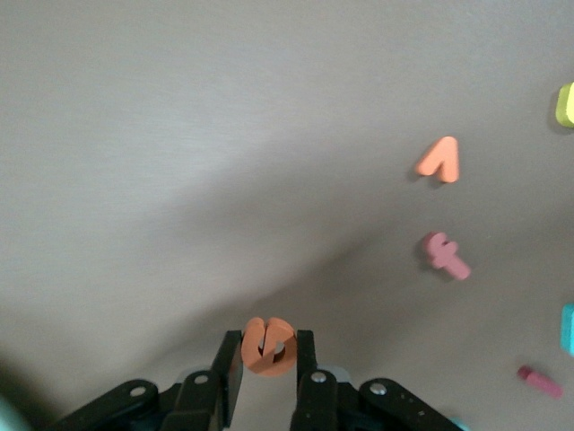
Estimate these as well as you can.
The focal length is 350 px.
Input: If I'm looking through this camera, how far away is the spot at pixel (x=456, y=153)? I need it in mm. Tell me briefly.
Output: The spot at pixel (x=456, y=153) sits 193 mm from the camera.
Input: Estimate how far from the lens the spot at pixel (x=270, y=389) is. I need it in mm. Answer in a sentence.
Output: Relative to the camera, the spot at pixel (x=270, y=389) sits at a depth of 205 mm.
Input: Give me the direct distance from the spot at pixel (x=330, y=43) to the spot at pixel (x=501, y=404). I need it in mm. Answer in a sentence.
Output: The segment joining the spot at pixel (x=330, y=43) and the spot at pixel (x=501, y=404) has a length of 246 mm.
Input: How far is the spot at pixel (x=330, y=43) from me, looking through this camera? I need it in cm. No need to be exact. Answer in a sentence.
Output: The spot at pixel (x=330, y=43) appears at a camera distance of 18 cm.
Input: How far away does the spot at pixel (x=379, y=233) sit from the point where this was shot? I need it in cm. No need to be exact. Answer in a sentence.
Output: From the lens, the spot at pixel (x=379, y=233) is about 20 cm away.
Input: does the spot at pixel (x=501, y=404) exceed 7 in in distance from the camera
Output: yep
